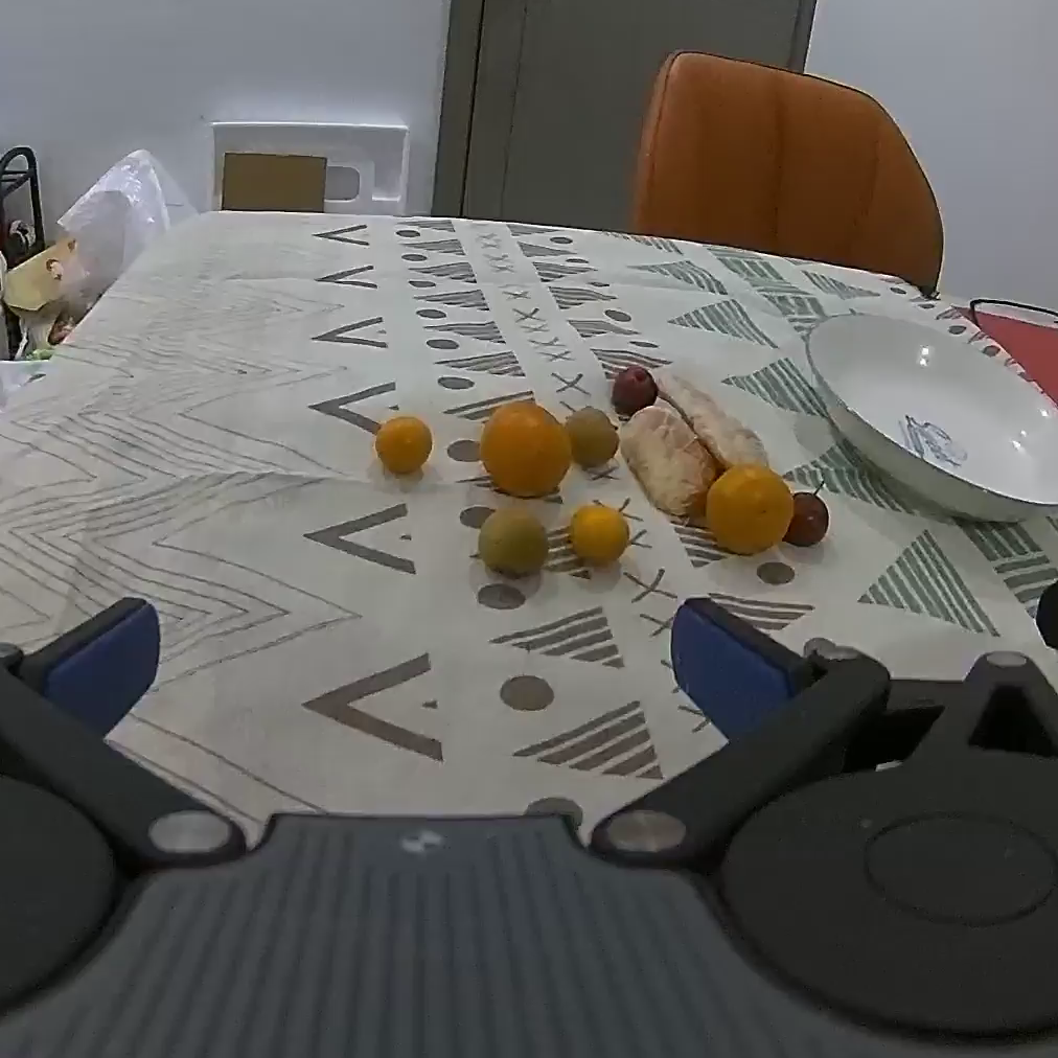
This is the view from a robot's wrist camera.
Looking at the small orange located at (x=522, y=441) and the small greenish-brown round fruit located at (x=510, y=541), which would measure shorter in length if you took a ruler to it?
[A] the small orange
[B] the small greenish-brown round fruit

B

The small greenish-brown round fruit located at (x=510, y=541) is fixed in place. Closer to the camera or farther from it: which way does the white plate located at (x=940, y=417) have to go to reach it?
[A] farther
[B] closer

B

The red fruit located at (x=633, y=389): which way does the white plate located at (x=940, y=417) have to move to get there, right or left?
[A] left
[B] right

A

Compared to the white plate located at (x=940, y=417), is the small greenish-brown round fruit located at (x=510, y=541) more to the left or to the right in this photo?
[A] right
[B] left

B

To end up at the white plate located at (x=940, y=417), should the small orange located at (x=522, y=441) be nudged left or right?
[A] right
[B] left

A

